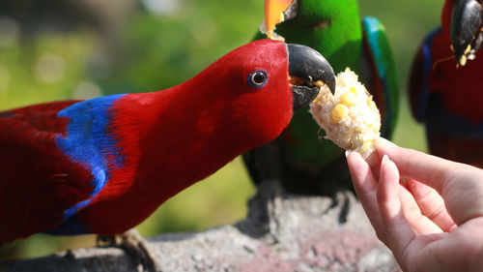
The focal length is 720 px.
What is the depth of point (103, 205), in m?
0.46
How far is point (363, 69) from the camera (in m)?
0.58
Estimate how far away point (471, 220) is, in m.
0.37
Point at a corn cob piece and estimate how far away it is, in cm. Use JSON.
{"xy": [348, 114], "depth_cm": 42.9}
